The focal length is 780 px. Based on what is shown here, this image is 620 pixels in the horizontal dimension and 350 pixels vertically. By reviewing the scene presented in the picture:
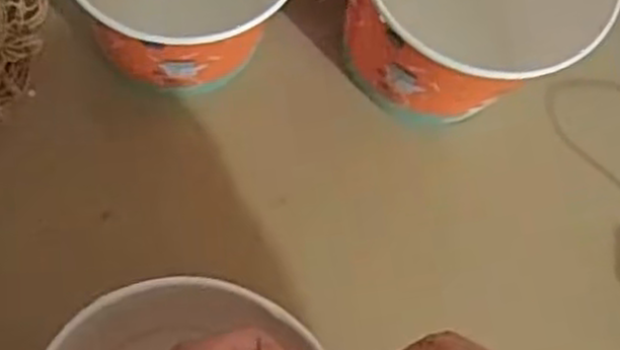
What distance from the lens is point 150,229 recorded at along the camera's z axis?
554mm

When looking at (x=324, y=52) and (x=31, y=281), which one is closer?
(x=31, y=281)

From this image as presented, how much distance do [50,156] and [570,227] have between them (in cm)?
37.8

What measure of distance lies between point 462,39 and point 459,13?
0.022 meters

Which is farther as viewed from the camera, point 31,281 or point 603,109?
point 603,109

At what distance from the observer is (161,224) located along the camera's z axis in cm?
55.5

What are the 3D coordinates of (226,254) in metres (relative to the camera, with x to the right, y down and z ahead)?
(-0.060, 0.056, 0.553)

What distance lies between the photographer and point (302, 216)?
1.849 feet

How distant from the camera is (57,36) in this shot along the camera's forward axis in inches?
21.80

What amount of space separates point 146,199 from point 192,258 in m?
0.054

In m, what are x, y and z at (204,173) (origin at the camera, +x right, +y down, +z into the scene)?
(-0.077, -0.001, 0.559)

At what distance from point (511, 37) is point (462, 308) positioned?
21.1cm

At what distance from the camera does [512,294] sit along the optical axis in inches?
23.01

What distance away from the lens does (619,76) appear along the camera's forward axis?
0.648 metres

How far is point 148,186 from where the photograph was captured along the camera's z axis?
1.831 ft

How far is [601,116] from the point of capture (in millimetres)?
636

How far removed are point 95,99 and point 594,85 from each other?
38.6cm

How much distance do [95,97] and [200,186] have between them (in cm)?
10.1

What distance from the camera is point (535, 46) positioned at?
2.029 feet

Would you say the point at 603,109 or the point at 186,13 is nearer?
the point at 186,13

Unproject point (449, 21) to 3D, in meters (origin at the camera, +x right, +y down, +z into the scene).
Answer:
(0.109, -0.122, 0.635)
